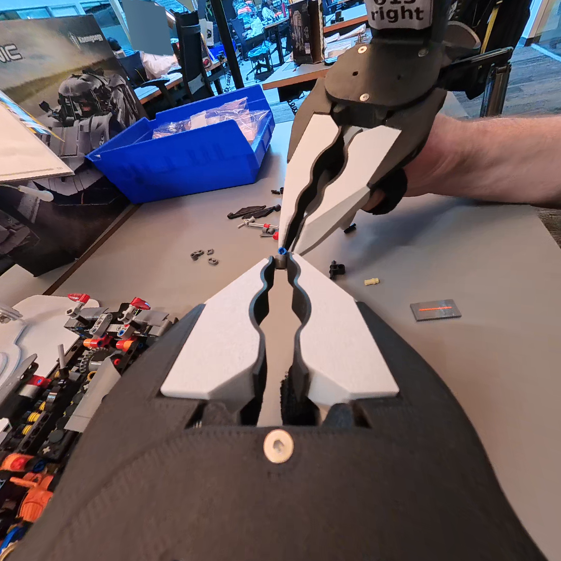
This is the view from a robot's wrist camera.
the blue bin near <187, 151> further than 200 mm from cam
Yep.
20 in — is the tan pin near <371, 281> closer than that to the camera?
Yep.
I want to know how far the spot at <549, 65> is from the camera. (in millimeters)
About 2278 mm.
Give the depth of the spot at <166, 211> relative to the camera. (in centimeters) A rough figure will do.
About 43 cm.
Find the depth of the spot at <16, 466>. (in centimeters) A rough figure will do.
About 14 cm.
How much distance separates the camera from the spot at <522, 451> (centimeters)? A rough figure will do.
About 13 cm.
